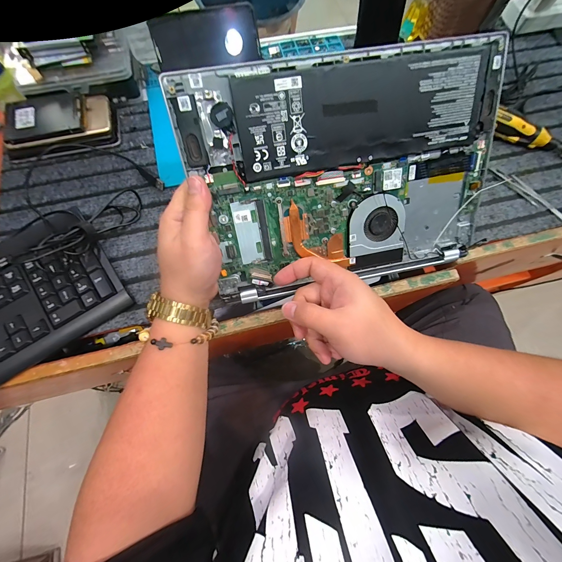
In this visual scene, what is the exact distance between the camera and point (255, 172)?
0.870 ft

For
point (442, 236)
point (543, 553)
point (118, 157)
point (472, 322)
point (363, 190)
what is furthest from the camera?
point (472, 322)

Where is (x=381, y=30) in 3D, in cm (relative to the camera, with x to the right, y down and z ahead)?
(16.4, -41.1, 44.4)

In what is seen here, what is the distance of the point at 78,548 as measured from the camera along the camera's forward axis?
0.706 ft

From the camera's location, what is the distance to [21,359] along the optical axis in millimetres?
298

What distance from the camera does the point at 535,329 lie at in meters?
1.21

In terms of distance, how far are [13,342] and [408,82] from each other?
0.48 m

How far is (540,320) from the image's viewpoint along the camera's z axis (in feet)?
3.90

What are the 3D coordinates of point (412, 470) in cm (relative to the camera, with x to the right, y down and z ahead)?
(12.2, 17.5, 25.0)

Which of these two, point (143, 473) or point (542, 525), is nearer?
point (542, 525)

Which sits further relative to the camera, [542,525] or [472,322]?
[472,322]

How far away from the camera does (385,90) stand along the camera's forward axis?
251 mm

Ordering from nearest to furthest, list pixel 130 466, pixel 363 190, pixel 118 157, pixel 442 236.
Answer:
1. pixel 130 466
2. pixel 363 190
3. pixel 442 236
4. pixel 118 157

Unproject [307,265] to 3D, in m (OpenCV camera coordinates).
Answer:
(0.029, -0.017, 0.296)

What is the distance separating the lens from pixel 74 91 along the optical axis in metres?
0.38

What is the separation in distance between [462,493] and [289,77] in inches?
14.70

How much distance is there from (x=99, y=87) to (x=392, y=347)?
521 millimetres

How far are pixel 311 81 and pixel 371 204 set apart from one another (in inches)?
5.20

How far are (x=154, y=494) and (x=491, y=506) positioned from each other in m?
0.27

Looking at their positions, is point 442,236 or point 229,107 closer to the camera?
point 229,107

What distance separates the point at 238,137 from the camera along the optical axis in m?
0.25

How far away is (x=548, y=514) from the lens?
184 millimetres

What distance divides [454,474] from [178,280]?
0.30 metres
